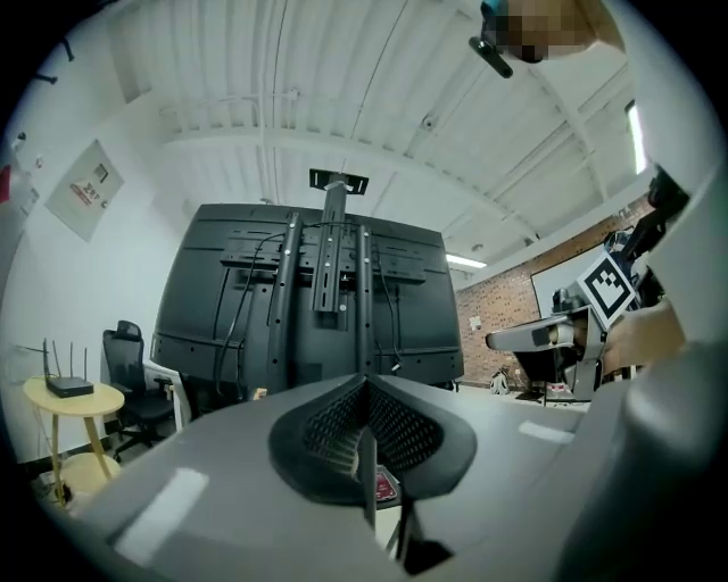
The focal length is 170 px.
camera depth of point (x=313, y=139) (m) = 1.20
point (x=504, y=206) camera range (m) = 1.98
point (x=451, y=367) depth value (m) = 0.56
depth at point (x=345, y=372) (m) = 0.46
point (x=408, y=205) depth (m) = 2.16
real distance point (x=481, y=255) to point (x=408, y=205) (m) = 2.28
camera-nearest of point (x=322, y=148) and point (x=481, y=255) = point (x=322, y=148)
